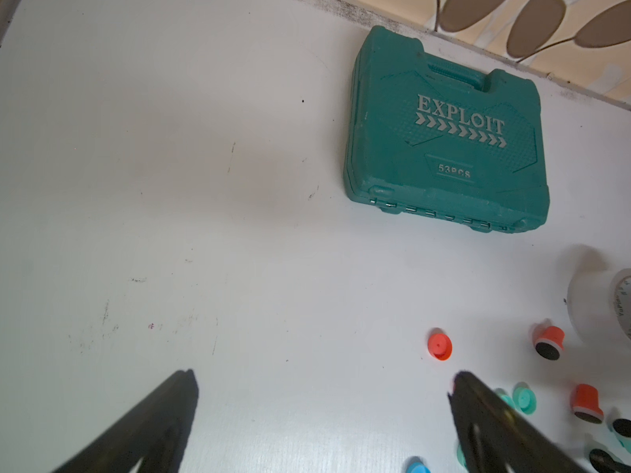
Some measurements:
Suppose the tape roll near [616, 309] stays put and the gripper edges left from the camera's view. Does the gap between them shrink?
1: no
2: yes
1: no
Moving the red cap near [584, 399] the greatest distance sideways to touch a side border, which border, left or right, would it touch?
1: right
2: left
2: left
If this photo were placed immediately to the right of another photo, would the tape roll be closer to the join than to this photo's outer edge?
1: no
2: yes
1: no
